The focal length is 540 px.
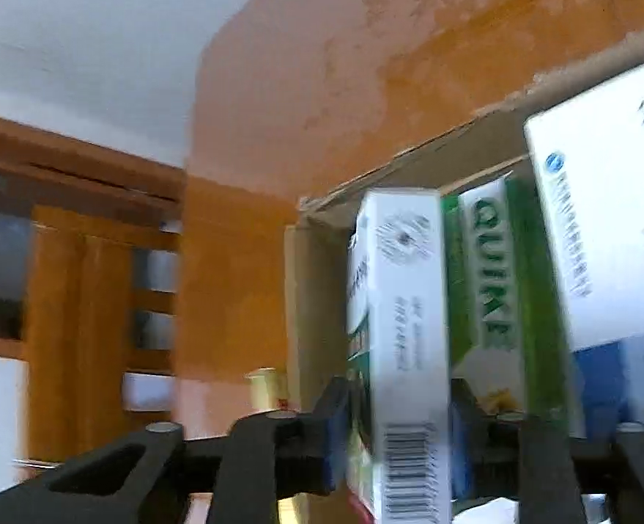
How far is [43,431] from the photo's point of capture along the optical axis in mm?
603

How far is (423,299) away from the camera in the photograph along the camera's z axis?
128 millimetres

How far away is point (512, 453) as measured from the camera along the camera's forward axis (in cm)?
8.6

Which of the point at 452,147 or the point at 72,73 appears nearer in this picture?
the point at 452,147

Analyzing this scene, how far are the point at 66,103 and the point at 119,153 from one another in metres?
0.304

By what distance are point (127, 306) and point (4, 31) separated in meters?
1.217

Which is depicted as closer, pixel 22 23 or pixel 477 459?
pixel 477 459

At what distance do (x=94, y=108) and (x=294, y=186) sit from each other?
1681 mm

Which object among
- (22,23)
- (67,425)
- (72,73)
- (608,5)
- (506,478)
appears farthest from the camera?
(72,73)

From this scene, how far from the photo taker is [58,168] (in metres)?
1.920

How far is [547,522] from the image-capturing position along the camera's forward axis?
0.059 m

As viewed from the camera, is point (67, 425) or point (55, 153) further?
point (55, 153)

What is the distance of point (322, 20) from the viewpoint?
46.4 cm

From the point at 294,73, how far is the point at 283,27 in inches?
3.08

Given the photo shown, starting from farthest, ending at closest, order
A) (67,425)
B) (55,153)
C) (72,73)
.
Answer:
(55,153), (72,73), (67,425)

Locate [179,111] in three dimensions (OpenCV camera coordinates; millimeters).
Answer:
(-524, -535, 1881)

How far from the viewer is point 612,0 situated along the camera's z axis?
0.803 feet

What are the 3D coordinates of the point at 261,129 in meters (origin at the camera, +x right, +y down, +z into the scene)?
(-0.060, -0.125, 0.507)

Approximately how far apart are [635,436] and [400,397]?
0.056 m

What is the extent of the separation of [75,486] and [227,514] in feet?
0.085

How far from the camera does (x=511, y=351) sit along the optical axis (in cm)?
15.1

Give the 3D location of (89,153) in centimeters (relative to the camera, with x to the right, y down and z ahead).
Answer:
(-88.0, -40.1, 189.1)

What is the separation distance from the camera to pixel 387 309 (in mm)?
128
